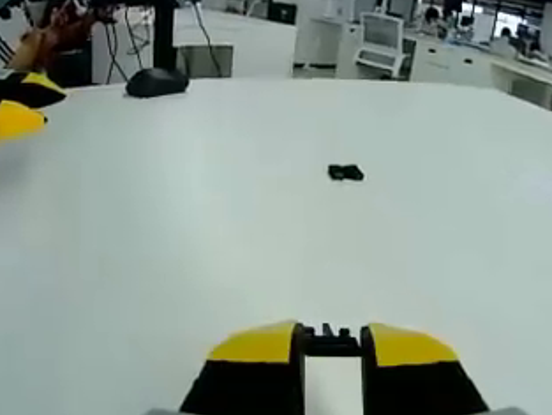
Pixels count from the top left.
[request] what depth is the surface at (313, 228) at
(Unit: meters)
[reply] Looks like 0.266 meters.
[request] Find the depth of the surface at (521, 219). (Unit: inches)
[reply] Maybe 11.3 inches.
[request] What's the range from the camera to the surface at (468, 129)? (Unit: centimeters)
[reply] 52.1 centimeters from the camera.
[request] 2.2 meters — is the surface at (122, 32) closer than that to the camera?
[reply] Yes.
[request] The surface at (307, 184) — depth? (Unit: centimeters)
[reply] It's roughly 32.3 centimeters from the lens.
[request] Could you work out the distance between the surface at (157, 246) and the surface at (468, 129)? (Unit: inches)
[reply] Roughly 19.5 inches in a straight line.
